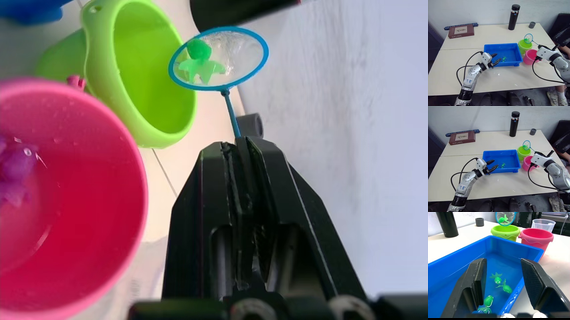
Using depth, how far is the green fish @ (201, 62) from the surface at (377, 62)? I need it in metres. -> 0.570 m
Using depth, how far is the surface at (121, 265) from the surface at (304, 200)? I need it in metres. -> 0.129 m
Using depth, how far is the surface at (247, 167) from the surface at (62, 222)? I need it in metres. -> 0.161 m
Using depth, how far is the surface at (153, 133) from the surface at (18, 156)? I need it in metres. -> 0.084 m
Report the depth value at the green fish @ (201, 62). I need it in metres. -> 0.202 m
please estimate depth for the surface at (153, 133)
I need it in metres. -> 0.193 m
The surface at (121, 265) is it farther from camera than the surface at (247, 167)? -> Yes
